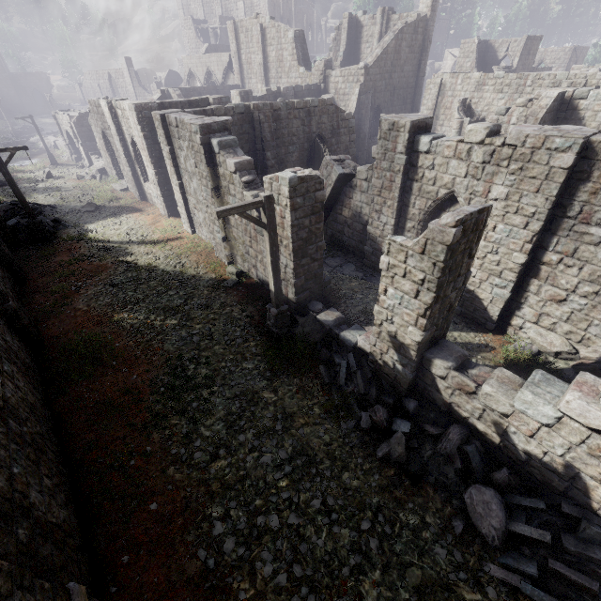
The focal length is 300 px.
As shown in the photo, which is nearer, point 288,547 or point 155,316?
point 288,547

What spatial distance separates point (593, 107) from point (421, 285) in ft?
65.2

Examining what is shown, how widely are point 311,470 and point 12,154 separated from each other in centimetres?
1985

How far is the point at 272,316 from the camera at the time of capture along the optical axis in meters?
9.73

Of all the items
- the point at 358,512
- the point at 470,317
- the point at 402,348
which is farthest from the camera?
the point at 470,317

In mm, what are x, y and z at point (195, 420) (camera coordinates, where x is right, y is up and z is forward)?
(-2691, -3077, 7723)

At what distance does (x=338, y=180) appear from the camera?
1336 cm

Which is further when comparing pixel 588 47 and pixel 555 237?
pixel 588 47

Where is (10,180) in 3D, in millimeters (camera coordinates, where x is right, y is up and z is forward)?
(-14642, 6051, 15188)

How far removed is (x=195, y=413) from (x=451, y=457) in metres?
6.23

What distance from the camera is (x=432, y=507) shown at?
6.11 metres

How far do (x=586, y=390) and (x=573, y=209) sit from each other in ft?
17.4

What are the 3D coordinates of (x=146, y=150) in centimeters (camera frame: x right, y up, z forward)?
(-892, 870, 1745)

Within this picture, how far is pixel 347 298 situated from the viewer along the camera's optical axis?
39.8ft

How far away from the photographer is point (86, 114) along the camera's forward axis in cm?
3036

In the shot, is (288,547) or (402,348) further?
(402,348)

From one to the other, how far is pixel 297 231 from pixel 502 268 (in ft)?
21.2

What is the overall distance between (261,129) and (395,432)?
16740 mm

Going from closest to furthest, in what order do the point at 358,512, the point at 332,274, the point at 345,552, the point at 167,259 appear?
the point at 345,552 < the point at 358,512 < the point at 332,274 < the point at 167,259

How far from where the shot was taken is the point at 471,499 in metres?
5.90

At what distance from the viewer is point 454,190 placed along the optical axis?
9922 mm

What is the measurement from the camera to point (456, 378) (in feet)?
21.5

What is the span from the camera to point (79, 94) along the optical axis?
5541 centimetres
